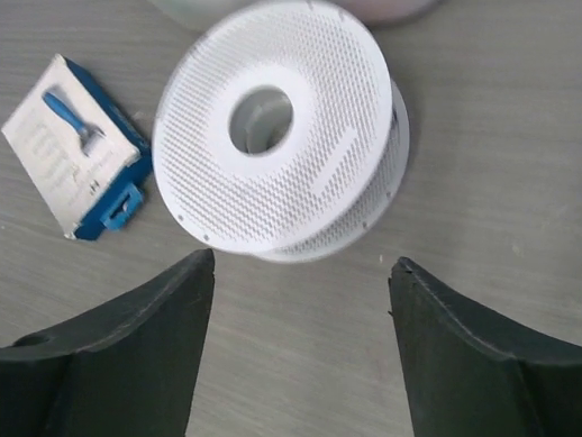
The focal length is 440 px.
Is the spot at (488,210) or the spot at (182,373) the nearer one? The spot at (182,373), I think.
what is distance of the spot at (528,352) to the camera 6.8 centimetres, roughly.
Between the spot at (220,413) and the spot at (23,24), what's closest to the camera? Should be the spot at (220,413).
